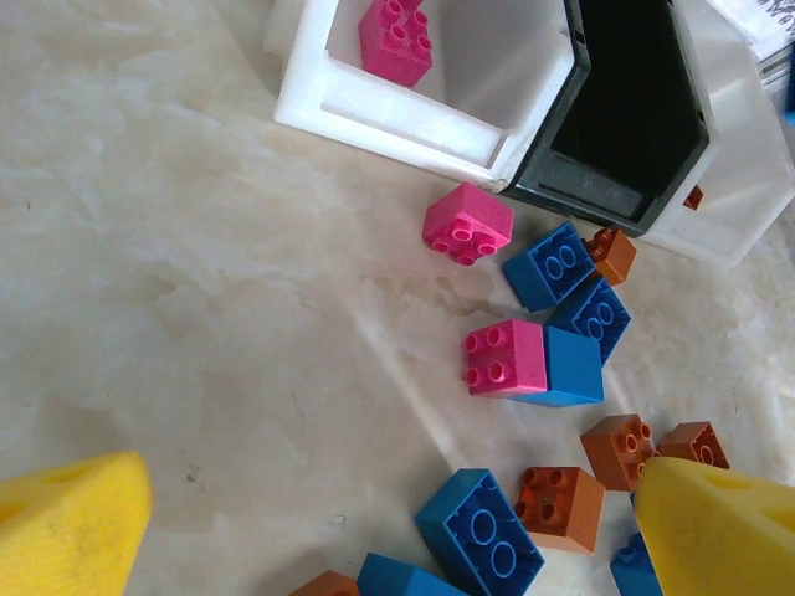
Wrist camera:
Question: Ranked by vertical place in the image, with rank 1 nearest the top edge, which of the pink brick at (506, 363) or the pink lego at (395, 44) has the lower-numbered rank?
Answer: the pink lego

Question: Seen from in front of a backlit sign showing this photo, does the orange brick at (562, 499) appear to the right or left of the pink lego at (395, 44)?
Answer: right

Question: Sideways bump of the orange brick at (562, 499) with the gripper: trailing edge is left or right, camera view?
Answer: left

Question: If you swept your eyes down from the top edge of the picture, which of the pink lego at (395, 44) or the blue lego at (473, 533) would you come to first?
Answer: the pink lego

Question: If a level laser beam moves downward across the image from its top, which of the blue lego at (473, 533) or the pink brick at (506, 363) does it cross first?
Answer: the pink brick

